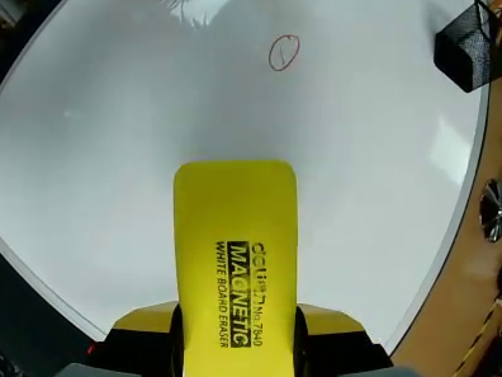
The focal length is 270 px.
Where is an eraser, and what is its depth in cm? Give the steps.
Location: (235, 225)
Opposite edges: (176, 281), (297, 281)
Apparent span = 297 - 176 = 121 px
Real span: about 4.5 cm
Depth = focal length * real span / apparent span = 270 * 4.5 / 121 = 10.0 cm
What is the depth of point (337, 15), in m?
0.244
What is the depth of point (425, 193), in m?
0.236
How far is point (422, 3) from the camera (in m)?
0.251
